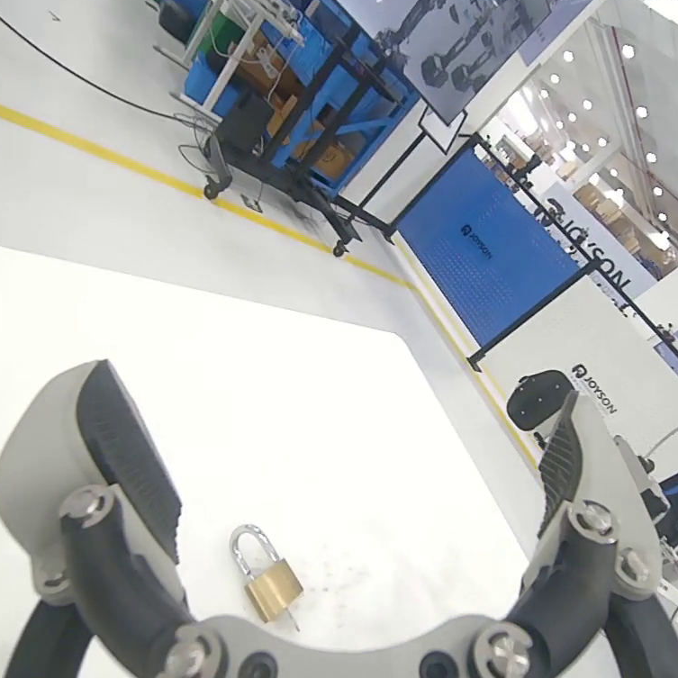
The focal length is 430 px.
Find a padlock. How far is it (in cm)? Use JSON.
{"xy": [274, 592], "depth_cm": 35.4}
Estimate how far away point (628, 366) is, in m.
2.763
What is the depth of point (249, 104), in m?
2.016
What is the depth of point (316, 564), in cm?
41.0
